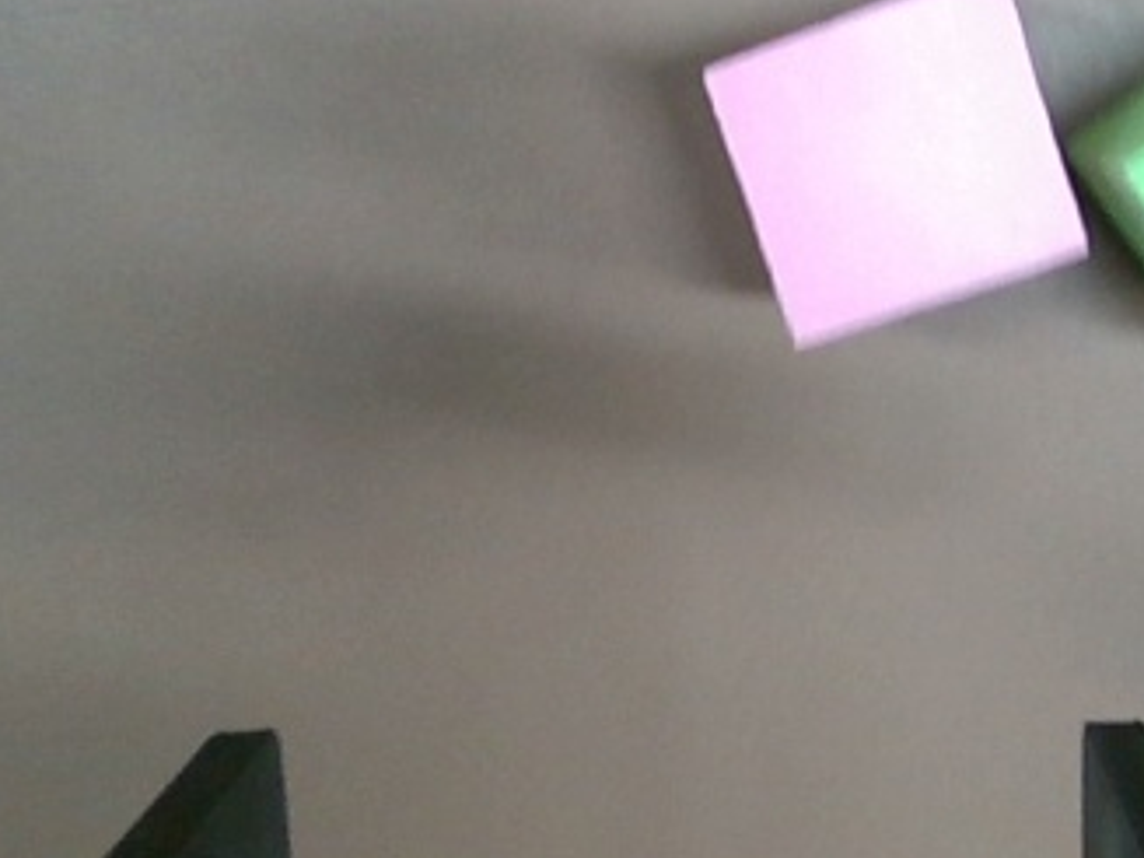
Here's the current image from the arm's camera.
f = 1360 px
the pale pink block range from camera:
11 inches
